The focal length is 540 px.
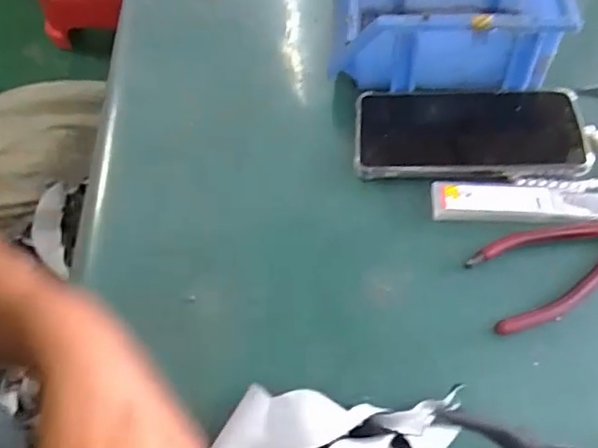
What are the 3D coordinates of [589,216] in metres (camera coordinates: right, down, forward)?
(0.200, -0.005, 0.354)

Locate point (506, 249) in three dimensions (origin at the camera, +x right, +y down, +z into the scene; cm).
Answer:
(13.8, 1.7, 34.9)

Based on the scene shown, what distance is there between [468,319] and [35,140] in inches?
33.08

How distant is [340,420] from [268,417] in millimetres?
38

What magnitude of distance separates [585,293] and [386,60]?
0.712 ft

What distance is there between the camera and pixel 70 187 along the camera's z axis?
941 mm

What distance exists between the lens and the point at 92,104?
3.225 feet

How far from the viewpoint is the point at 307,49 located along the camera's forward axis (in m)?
0.483

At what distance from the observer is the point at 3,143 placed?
928 millimetres

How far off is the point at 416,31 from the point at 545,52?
0.321 ft

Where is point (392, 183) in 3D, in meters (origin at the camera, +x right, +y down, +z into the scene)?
(0.070, -0.030, 0.389)

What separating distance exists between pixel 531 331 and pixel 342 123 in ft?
0.690

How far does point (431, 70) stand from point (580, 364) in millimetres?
236

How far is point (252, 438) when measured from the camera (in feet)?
0.956

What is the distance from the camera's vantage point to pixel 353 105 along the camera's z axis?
1.397 feet

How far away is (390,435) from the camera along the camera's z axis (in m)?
0.292

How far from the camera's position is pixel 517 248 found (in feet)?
1.147

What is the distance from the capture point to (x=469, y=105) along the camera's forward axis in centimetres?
41.5
